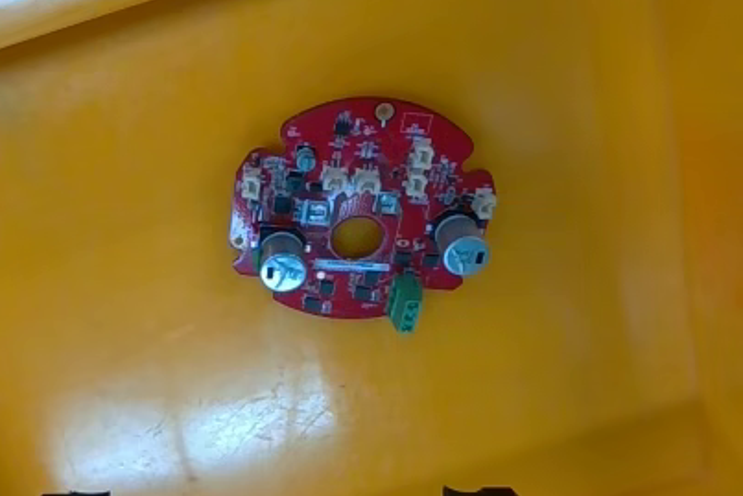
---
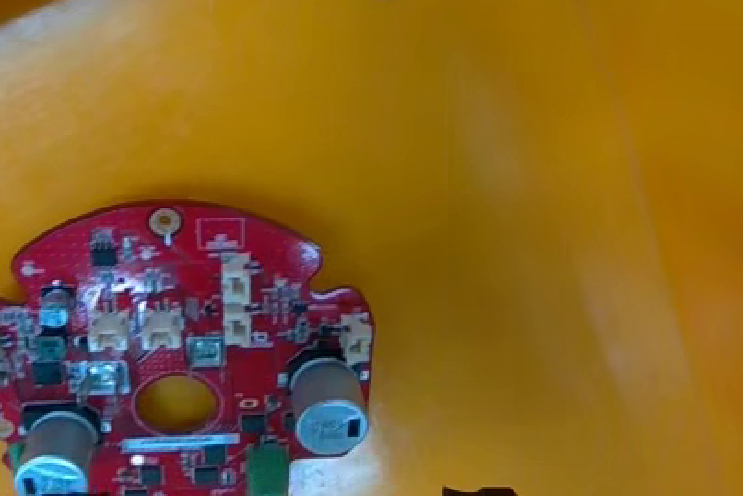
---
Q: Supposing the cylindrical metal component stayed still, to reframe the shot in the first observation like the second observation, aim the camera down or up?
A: up
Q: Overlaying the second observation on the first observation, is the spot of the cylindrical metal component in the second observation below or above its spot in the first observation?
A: below
